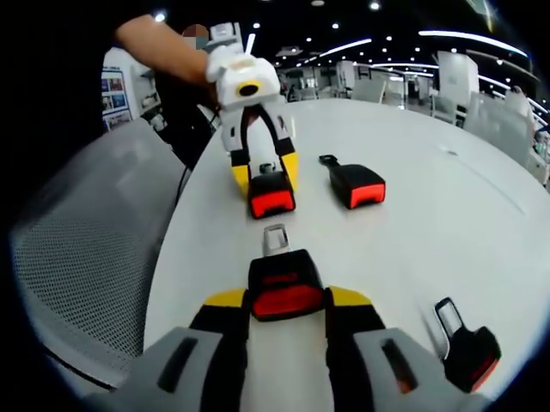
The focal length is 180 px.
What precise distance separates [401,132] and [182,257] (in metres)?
0.608

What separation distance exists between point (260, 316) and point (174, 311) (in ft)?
0.284

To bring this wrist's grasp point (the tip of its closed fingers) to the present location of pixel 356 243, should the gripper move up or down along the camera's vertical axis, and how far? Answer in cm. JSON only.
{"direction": "up", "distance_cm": 3.2}

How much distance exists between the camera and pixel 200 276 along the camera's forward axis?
0.152 metres

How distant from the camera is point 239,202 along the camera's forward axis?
0.241 m

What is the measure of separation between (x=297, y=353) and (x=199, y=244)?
0.497ft

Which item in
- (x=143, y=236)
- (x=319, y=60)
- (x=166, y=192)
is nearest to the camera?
(x=143, y=236)

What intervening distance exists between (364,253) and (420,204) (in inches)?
4.52

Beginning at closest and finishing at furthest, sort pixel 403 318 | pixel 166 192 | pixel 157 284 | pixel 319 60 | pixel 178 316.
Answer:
pixel 403 318
pixel 178 316
pixel 157 284
pixel 166 192
pixel 319 60

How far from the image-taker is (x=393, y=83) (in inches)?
160.18

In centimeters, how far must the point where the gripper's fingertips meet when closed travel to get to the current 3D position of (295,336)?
3.4

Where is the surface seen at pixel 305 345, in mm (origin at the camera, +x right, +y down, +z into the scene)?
(16, 88, 94)

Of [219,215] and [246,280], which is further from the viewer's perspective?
[219,215]

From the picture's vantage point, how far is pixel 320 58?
4604 mm

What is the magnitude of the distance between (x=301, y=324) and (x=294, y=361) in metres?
0.029

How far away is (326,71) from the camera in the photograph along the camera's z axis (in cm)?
485.6

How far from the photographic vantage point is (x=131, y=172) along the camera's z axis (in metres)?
0.220

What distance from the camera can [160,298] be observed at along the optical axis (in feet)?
0.437

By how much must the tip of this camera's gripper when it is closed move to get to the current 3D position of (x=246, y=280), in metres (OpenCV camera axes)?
(-0.034, -0.003, 0.019)

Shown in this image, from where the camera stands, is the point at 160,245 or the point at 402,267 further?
the point at 160,245

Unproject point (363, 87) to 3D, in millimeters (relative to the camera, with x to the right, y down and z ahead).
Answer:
(759, -1143, 1272)

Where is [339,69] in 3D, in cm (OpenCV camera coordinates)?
(197.0, -474.6, 449.3)

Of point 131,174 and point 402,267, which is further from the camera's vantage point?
point 131,174

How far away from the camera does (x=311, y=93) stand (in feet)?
15.016

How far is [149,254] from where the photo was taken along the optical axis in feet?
0.647

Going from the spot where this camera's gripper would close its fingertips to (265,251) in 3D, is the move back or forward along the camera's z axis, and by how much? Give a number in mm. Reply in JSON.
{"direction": "forward", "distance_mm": 37}

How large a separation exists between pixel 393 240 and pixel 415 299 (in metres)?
0.064
